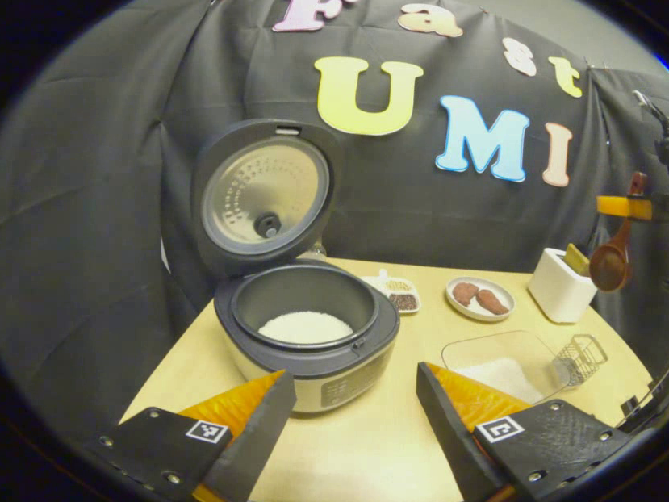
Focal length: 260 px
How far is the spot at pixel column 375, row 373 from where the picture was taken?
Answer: 32.6cm
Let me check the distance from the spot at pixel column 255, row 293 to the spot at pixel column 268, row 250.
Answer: 8.5cm
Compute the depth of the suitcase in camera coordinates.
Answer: I can't tell, because I don't see any suitcase.
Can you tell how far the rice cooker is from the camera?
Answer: 42.3cm
